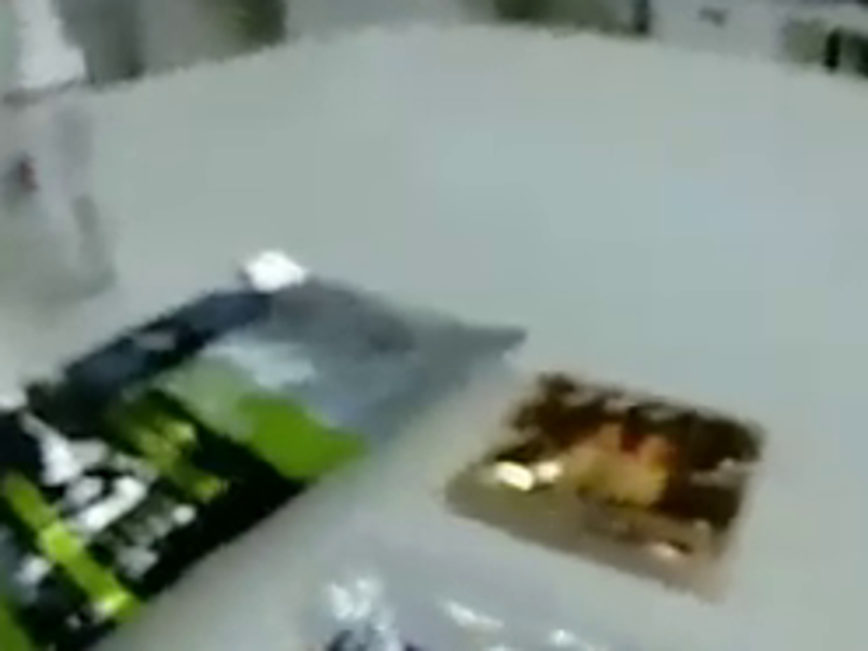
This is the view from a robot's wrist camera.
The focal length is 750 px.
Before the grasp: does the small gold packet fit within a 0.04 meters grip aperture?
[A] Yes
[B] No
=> B
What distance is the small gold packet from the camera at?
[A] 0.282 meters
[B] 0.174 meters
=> B
